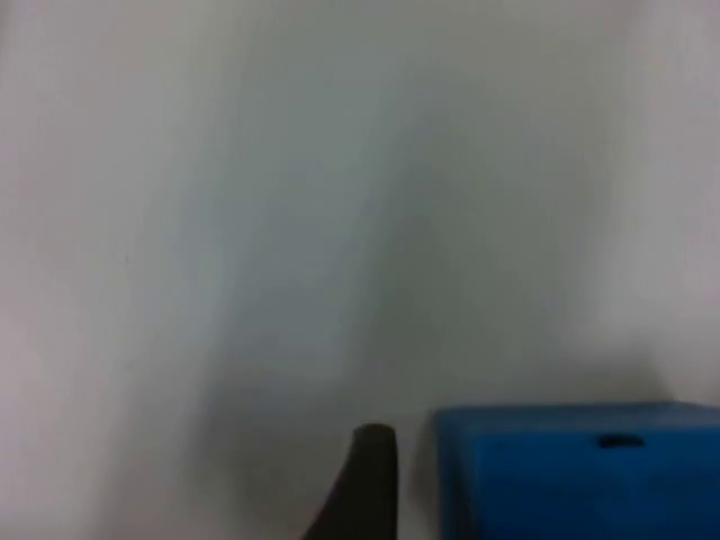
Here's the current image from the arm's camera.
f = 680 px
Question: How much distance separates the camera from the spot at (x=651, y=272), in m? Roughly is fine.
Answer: It's 0.16 m away.

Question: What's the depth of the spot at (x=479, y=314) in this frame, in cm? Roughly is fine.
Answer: The depth is 16 cm.

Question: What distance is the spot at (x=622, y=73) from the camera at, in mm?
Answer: Roughly 155 mm.

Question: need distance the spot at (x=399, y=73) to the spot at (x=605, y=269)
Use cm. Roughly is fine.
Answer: ~7 cm

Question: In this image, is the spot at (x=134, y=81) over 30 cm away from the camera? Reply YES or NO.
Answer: NO

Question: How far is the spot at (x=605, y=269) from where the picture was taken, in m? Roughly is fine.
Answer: Depth: 0.16 m.

